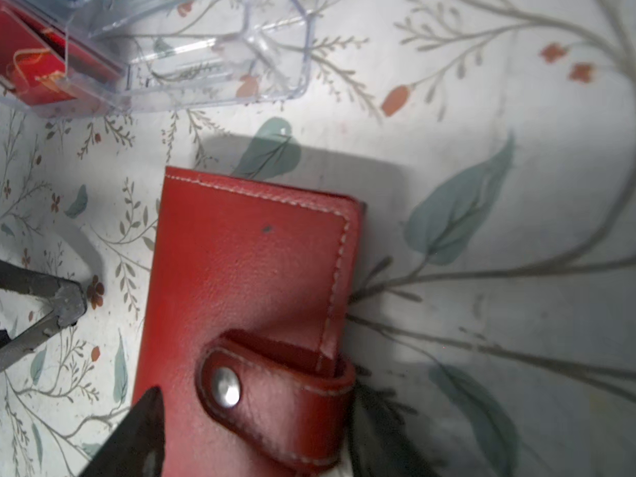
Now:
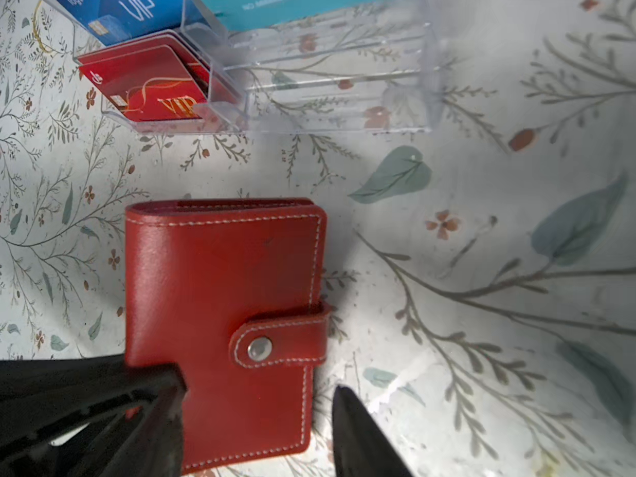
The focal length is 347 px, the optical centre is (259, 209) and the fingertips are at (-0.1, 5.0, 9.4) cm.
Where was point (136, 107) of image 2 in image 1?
[24, 89]
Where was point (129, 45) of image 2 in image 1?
out of view
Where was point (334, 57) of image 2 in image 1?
[209, 14]
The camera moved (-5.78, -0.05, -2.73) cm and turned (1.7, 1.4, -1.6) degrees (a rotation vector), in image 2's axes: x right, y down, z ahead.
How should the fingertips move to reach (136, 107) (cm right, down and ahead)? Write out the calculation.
Match in image 1: (24, 89)
Lens distortion: small
With the camera's turn undone = (24, 89) rotated by (-1.7, -1.4, 1.6) degrees = (17, 92)
Parallax in x = 17 − 136 = -119 px
Pixels from centre = 17 − 259 = -242 px
Depth = (focal length × move right − pixels from centre × move ahead) ÷ parallax = (347 × (-5.78) − (-242) × (-2.73)) ÷ (-119) = (-2005.66 − 660.66) ÷ (-119) = -2666.32 ÷ (-119) = 22.4 cm
Right of the camera ≈ -7.9 cm
Down from the camera ≈ -6.2 cm
From the fingertips = (right, down, depth) − fingertips = (-7.9, -6.2, 22.4) − (-0.1, 5.0, 9.4) = (-7.8, -11.2, 13.0) cm
If I closed now, would that point be between the fingertips? no
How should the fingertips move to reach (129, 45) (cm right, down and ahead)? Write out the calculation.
Match in image 1: out of view, so can't triangulate
Depth by eye ≈ 17.4 cm
Right of the camera ≈ -6.5 cm
Down from the camera ≈ -7.7 cm
From the fingertips = (right, down, depth) − fingertips = (-6.5, -7.7, 17.4) − (-0.1, 5.0, 9.4) = (-6.4, -12.7, 8.0) cm
If I closed now, would that point be between the fingertips? no
